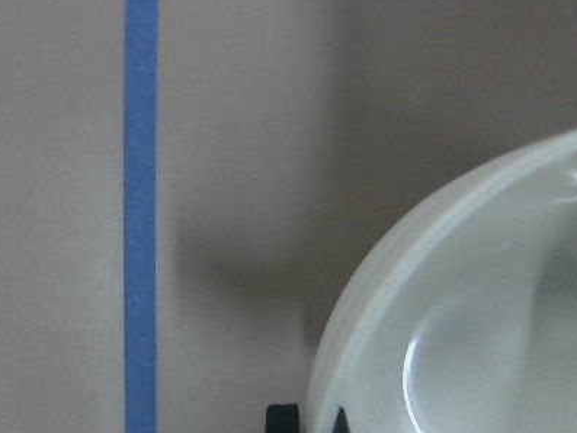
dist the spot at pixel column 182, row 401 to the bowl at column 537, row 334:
11.0cm
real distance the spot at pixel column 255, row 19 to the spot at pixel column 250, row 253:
7.1cm
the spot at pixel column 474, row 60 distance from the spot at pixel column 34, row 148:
13.6cm
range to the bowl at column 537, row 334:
20.7cm
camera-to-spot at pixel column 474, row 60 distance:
20.5cm
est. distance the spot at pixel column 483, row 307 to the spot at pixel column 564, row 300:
2.5cm
